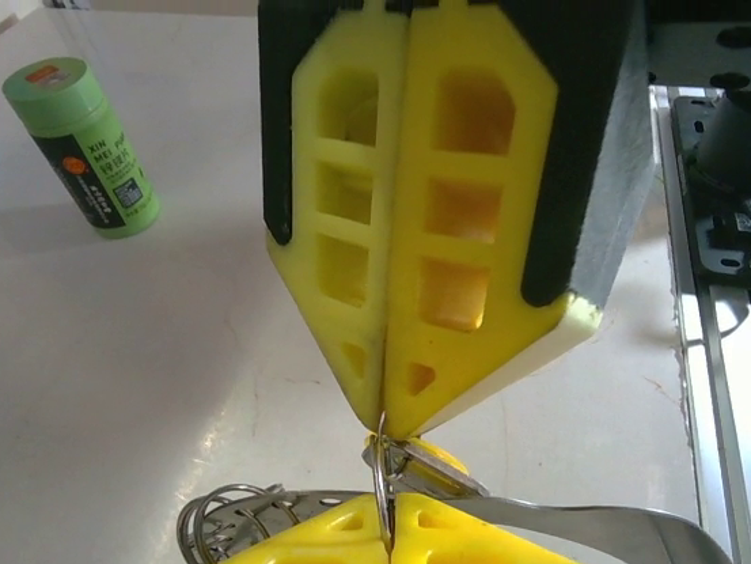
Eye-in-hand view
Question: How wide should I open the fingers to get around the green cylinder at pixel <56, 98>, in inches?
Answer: Looks like 2.0 in.

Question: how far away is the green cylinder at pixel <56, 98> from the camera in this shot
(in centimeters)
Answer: That's 30.1 cm.

